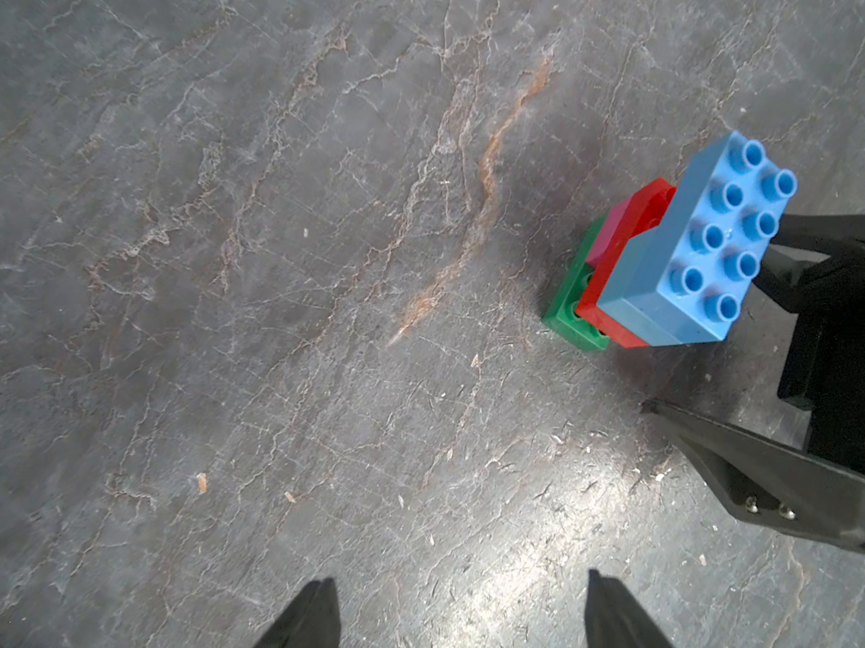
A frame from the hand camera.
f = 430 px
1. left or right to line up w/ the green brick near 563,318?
Right.
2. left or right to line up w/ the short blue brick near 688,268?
Right.
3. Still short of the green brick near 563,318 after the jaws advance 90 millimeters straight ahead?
Yes.
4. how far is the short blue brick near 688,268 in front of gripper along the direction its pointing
Around 8.0 centimeters.
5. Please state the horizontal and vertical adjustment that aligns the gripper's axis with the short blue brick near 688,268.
Right by 7.7 centimeters, then up by 5.0 centimeters.
